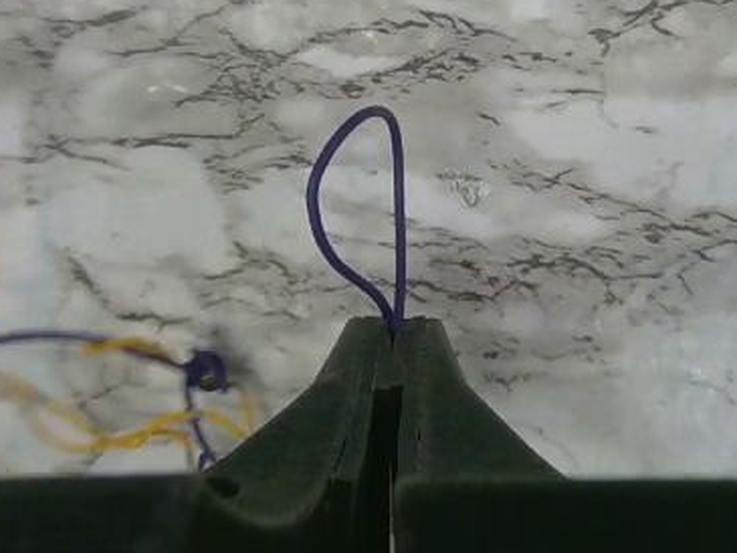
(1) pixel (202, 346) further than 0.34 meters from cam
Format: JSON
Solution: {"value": false}
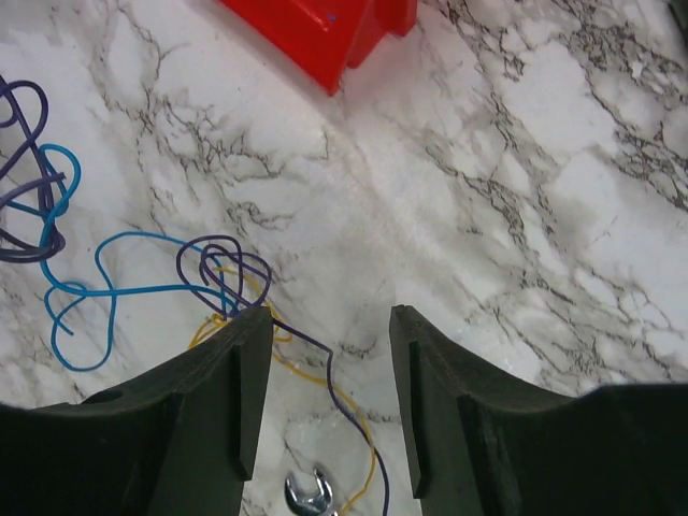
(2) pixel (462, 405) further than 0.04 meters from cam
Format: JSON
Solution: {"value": true}
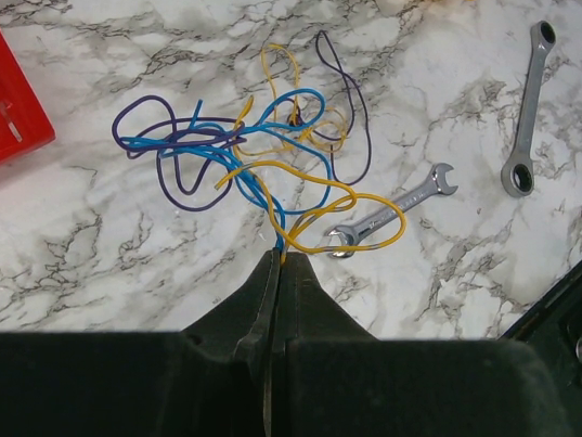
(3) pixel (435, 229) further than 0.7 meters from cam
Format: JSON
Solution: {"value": false}
